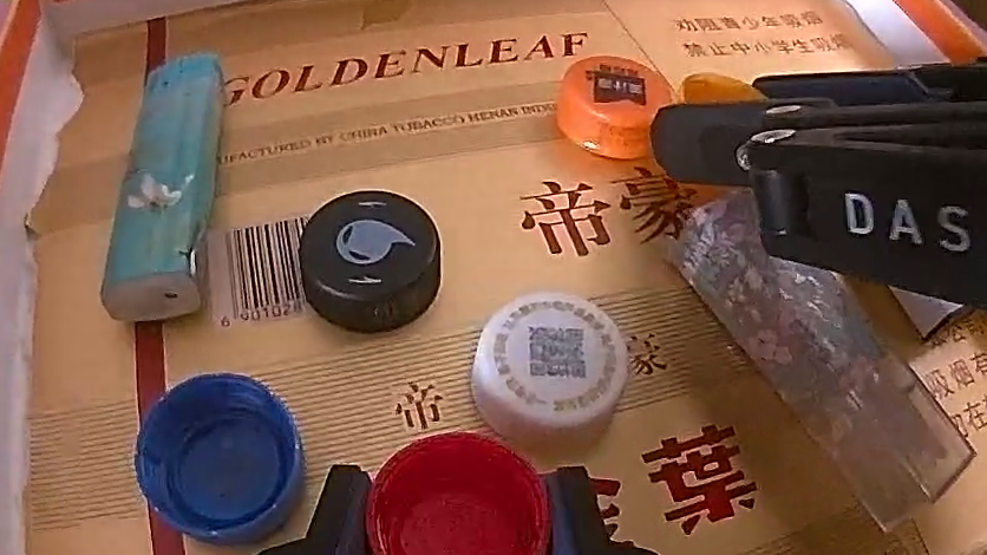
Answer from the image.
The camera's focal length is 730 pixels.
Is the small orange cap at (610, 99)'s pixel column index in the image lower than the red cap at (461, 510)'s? no
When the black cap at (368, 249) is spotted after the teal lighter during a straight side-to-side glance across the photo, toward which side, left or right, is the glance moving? right
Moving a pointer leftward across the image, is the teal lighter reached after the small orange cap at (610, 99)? yes
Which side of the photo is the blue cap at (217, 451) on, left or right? left
